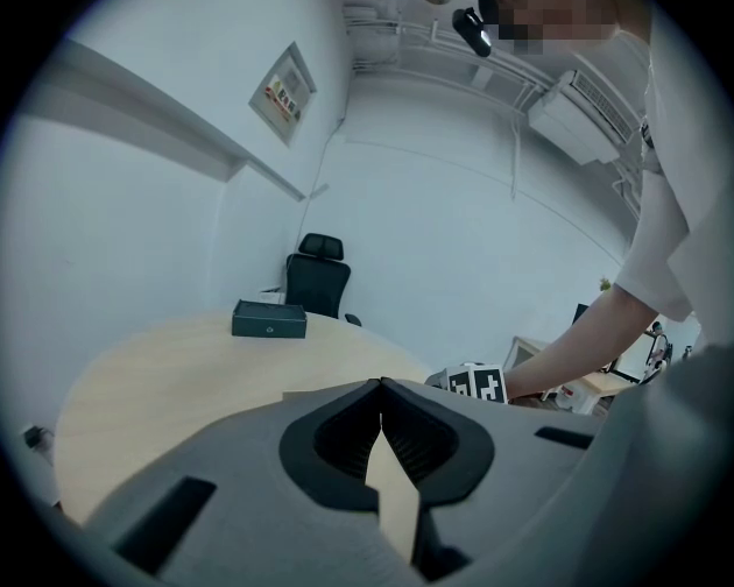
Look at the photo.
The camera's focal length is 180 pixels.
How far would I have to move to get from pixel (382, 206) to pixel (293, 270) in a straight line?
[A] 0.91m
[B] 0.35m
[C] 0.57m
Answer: A
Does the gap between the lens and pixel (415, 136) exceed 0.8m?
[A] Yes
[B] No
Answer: A
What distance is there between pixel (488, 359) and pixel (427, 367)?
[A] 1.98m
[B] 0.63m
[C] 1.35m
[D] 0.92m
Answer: C
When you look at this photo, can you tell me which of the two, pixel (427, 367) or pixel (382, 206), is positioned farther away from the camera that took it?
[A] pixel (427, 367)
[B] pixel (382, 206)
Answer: B
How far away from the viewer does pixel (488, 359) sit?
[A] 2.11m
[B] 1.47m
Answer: B
